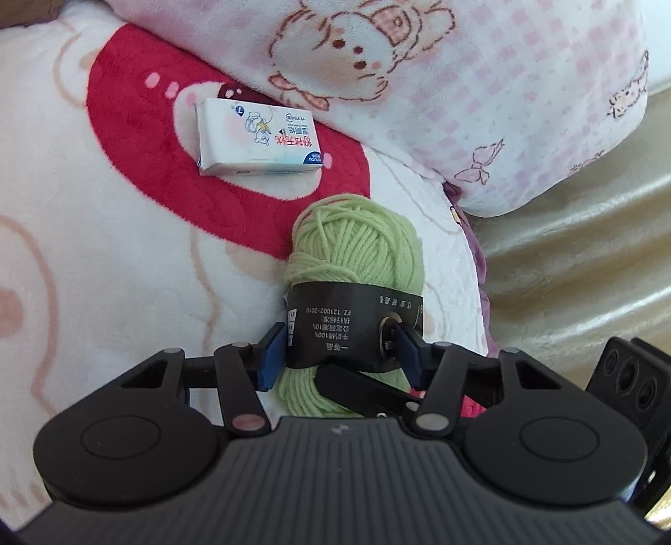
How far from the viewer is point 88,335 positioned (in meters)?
0.10

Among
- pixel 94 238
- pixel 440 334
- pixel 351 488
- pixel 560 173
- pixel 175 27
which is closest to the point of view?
pixel 351 488

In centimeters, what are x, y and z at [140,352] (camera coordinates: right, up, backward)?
(-8.4, -4.0, -10.9)

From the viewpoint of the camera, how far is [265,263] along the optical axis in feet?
0.55

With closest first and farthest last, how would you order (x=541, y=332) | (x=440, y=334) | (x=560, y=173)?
(x=440, y=334) → (x=560, y=173) → (x=541, y=332)

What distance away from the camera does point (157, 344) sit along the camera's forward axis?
116 mm

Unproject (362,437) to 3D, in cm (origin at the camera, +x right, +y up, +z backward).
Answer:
(0.5, -3.7, -5.7)

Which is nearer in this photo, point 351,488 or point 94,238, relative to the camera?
point 351,488

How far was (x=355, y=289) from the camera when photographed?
5.30 inches

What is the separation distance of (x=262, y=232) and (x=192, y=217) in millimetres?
41

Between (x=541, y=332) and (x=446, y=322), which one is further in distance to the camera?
(x=541, y=332)

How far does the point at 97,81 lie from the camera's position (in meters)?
0.11

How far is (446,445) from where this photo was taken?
0.05m

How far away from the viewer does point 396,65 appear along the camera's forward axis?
0.19m

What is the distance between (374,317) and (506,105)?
0.822 feet

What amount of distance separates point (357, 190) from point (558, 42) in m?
0.23

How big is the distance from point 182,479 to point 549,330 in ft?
2.12

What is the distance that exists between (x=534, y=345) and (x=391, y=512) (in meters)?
0.63

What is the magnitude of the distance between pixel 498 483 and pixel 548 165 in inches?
16.75

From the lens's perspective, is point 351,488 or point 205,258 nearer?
point 351,488

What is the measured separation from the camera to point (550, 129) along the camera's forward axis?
274mm

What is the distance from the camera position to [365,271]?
14.5 centimetres

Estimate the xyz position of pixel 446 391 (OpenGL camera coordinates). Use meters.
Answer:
(0.028, -0.035, -0.072)
